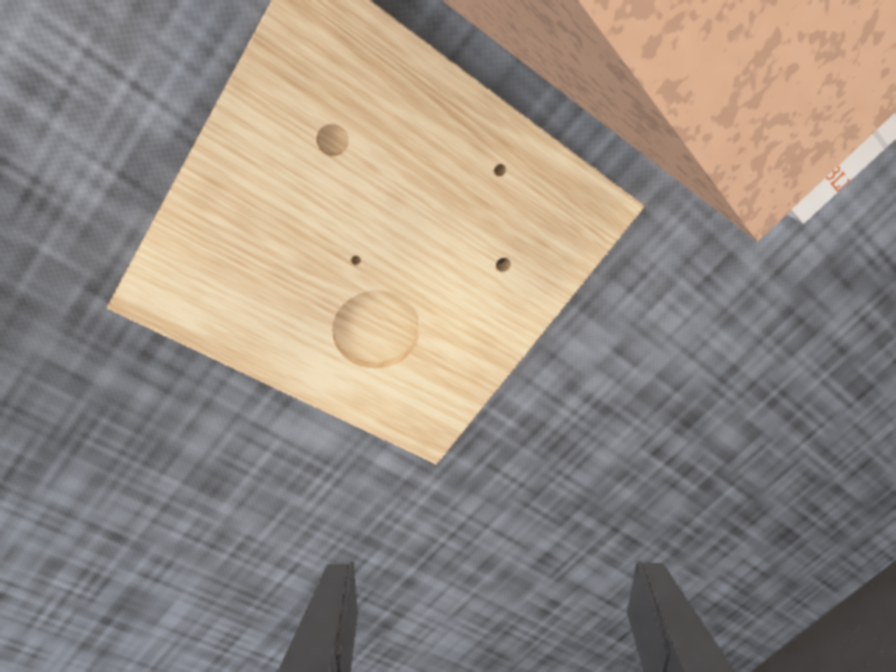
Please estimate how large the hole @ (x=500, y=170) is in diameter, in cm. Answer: 0.5 cm.
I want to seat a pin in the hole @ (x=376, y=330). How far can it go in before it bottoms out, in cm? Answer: 0.6 cm.
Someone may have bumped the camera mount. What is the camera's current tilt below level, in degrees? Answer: 61°.
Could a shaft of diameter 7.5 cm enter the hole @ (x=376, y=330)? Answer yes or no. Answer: No.
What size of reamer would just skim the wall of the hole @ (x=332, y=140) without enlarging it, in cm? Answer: 1.2 cm.
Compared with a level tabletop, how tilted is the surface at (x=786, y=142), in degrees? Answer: 20°.
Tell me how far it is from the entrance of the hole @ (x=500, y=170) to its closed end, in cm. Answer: 0.8 cm.
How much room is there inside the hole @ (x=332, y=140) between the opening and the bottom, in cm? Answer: 0.5 cm.
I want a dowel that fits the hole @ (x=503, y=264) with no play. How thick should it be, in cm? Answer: 0.7 cm.
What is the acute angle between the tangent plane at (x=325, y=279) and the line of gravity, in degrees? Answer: 90°.
